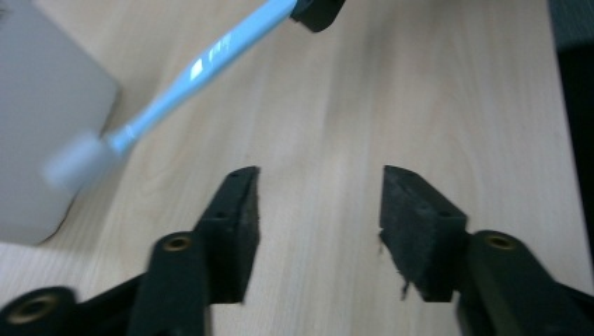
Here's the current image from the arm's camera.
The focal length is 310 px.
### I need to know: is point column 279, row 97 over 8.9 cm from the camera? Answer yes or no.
Yes

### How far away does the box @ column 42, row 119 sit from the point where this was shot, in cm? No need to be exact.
Depth: 19 cm.

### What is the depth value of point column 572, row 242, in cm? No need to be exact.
15 cm from the camera.

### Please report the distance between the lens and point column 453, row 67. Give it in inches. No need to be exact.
It's 8 in away.

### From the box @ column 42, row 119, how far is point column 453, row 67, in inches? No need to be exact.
My estimate is 11 in.

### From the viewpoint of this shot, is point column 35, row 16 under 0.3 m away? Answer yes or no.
Yes

